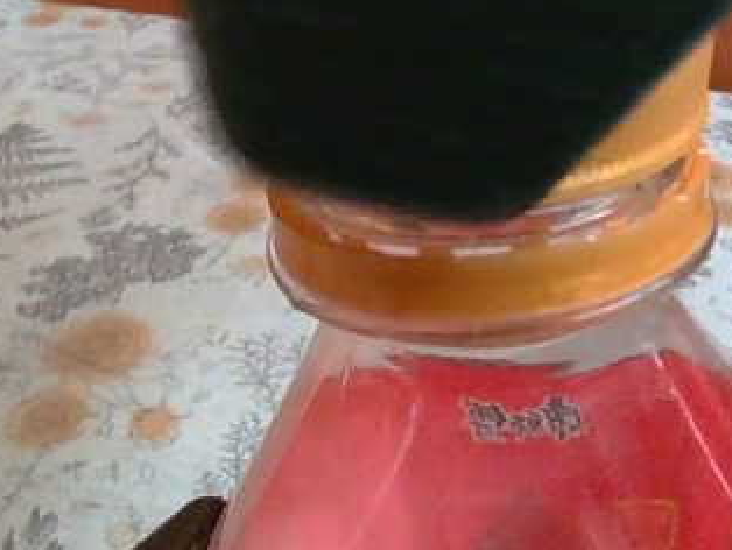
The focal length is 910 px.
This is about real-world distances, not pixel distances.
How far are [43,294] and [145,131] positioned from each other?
0.16m

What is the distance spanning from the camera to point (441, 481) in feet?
0.20

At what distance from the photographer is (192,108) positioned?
1.836ft

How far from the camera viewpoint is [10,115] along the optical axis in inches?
21.74

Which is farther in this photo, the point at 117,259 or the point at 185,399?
the point at 117,259

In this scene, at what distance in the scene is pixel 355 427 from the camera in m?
0.07

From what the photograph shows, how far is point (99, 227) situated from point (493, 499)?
413mm

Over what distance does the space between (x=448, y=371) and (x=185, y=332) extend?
0.33 meters

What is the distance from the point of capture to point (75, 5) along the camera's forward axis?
27.81 inches

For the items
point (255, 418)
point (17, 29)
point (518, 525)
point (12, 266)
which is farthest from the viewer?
point (17, 29)

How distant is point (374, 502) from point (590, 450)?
1.6cm

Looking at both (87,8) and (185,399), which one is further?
(87,8)

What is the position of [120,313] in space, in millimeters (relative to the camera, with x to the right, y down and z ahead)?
(-101, 16, 394)

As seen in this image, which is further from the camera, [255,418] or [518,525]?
[255,418]

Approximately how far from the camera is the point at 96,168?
495mm

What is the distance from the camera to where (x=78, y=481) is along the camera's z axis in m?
0.32

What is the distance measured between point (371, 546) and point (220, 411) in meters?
0.28

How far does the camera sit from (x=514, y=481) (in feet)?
0.20

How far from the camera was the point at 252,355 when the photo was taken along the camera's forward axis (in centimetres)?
36.9

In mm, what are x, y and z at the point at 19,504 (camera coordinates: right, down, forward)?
(-111, 74, 310)

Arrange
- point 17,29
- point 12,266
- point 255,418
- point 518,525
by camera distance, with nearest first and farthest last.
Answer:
point 518,525 < point 255,418 < point 12,266 < point 17,29

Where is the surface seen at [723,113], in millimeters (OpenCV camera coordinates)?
(228, -103, 555)
